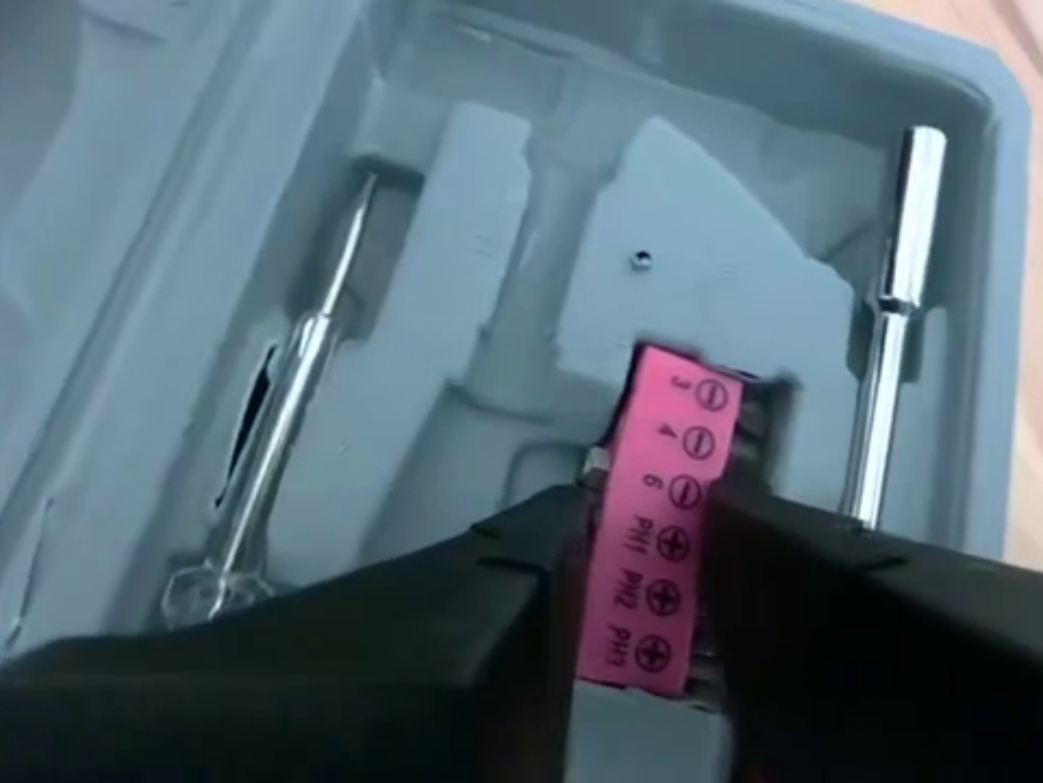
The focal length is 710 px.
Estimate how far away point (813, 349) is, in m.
0.108
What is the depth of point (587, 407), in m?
0.103
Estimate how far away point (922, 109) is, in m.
0.122
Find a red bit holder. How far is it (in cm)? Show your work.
Pixel: (659, 588)
Edge pixels: (622, 686), (687, 355)
Apparent span = √((687 − 622)² + (686 − 355)²) = 337 px
Physical span ≈ 4.6 cm
Distance from the camera = focal length × physical span / apparent span = 710 × 4.6 / 337 = 9.7 cm
